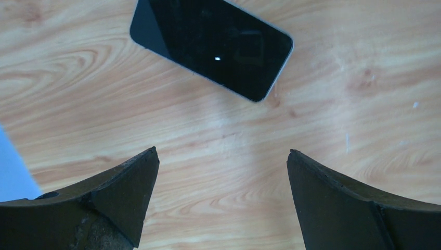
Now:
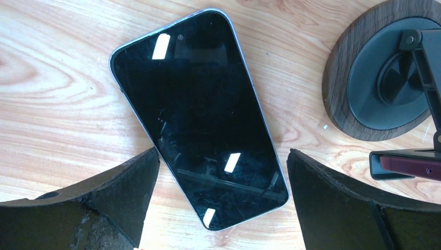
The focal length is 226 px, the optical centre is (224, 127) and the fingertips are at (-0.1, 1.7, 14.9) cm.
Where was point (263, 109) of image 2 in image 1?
out of view
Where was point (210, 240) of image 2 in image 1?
[266, 105]
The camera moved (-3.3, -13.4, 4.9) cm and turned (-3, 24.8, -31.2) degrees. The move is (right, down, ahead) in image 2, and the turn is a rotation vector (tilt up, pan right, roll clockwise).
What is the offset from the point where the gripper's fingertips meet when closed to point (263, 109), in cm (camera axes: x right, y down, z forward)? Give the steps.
In image 1: out of view, so can't triangulate
Depth by eye ~ 15.1 cm
Right of the camera = (x - centre x) * depth / focal length = (263 - 224) * 15.1 / 226 = 2.6 cm
Down from the camera = (y - centre y) * depth / focal length = (109 - 127) * 15.1 / 226 = -1.2 cm
From the fingertips = (right, down, depth) - fingertips = (2.6, -1.2, 15.1) - (-0.1, 1.7, 14.9) = (2.7, -2.9, 0.2) cm
Would closing now pinch that exact spot? no
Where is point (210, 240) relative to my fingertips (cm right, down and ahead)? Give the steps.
In image 1: (266, 105)
Lens distortion: small
Without the rotation = (266, 105) rotated by (3, -24.8, 31.2) degrees = (180, 92)
Parallax in y = 92 - 240 = -148 px
Pixels from centre = 92 - 127 = -35 px
Depth = (focal length * move down - pixels from centre * move ahead) / parallax = (226 * (-13.4) - (-35) * 4.9) / (-148) = (-3028.4 - (-171.5)) / (-148) = -2856.9 / (-148) = 19.3 cm
Right of the camera ~ -1.2 cm
Down from the camera ~ 9.8 cm
From the fingertips = (right, down, depth) - fingertips = (-1.2, 9.8, 19.3) - (-0.1, 1.7, 14.9) = (-1.1, 8.1, 4.4) cm
Would closing now pinch that exact spot? no
